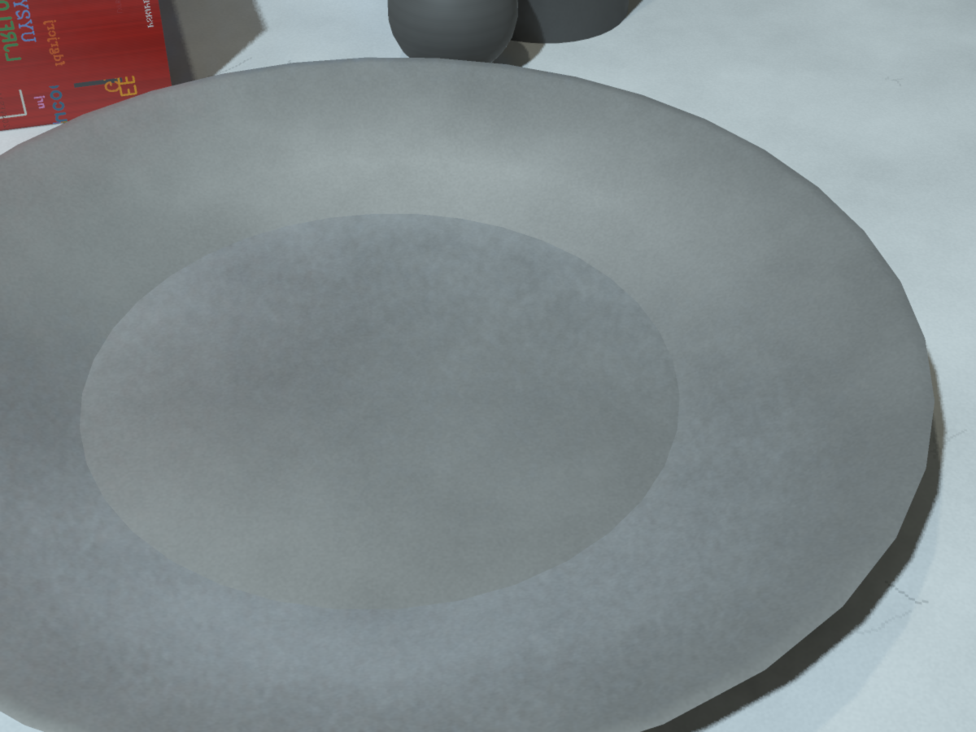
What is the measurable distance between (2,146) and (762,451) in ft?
0.770

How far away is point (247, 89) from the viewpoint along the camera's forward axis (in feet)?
1.152

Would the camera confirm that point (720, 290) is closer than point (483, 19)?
Yes

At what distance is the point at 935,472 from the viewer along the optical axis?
0.898ft

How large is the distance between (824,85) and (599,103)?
9.5cm

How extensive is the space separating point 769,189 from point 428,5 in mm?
122

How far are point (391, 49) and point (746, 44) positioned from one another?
0.116 m

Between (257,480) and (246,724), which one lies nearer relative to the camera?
(246,724)

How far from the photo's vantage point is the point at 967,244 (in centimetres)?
33.9

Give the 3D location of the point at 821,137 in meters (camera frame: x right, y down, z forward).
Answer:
(0.098, -0.067, 0.379)

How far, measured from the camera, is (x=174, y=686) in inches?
8.26

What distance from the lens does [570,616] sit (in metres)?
0.231

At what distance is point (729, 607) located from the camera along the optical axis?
0.727 feet

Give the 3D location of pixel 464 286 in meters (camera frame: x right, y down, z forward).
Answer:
(-0.006, -0.019, 0.314)

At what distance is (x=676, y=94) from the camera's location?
39.8 cm

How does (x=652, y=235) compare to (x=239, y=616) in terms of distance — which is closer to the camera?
(x=239, y=616)

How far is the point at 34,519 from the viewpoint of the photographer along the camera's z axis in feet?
0.811
